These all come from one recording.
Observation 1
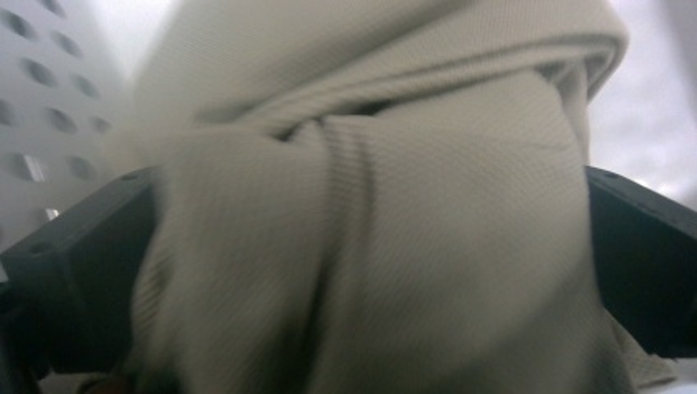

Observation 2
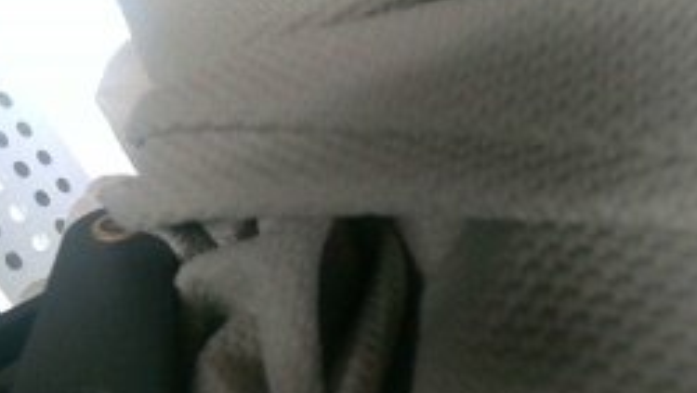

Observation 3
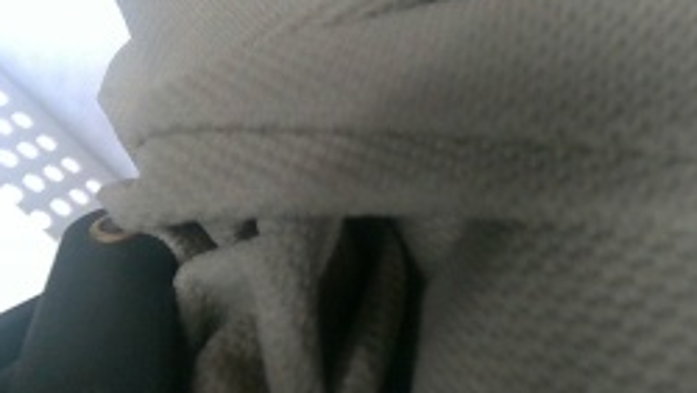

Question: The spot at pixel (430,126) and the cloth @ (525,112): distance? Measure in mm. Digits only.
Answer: 9

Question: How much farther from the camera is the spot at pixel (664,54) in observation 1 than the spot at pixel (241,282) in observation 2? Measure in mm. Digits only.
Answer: 57

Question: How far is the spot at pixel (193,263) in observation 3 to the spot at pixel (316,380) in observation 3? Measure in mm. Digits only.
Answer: 21

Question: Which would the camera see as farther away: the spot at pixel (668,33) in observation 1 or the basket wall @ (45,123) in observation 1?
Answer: spot at pixel (668,33) in observation 1

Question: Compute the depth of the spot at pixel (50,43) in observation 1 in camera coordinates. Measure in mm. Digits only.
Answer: 113

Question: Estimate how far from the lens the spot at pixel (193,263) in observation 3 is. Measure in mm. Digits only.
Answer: 74

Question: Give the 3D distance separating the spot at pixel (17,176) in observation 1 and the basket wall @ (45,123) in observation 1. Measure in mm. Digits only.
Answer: 21

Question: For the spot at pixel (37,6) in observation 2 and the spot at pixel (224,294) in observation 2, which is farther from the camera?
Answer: spot at pixel (37,6) in observation 2

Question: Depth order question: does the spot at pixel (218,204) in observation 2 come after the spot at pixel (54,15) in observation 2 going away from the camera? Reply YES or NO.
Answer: NO

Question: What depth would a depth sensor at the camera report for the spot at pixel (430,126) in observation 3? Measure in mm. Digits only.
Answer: 58

